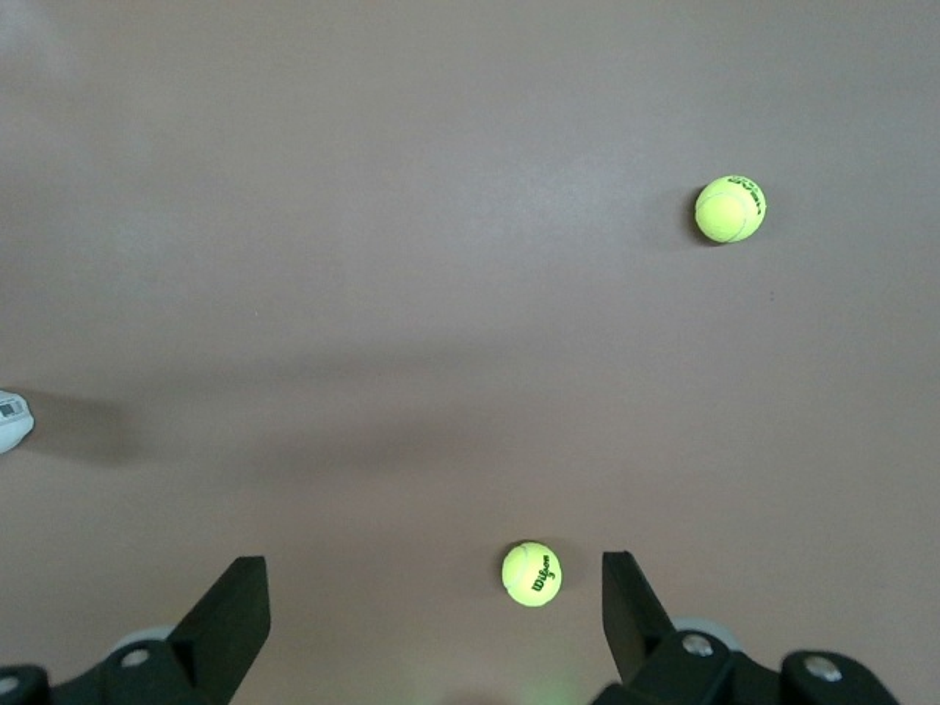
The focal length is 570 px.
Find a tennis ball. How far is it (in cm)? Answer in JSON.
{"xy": [729, 204], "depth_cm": 56.6}
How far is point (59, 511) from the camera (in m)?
0.684
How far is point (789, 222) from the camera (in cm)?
61.7
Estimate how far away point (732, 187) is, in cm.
56.7
